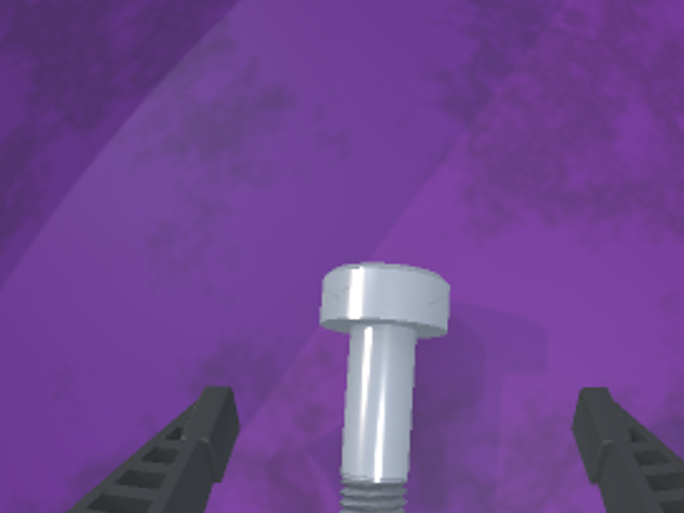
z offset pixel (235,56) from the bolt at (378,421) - 5.6 cm
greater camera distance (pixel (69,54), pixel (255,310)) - pixel (69,54)
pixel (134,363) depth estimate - 15.1 cm
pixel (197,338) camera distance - 15.1 cm
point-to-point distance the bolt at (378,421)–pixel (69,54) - 16.8 cm
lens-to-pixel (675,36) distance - 16.7 cm
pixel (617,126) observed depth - 15.9 cm
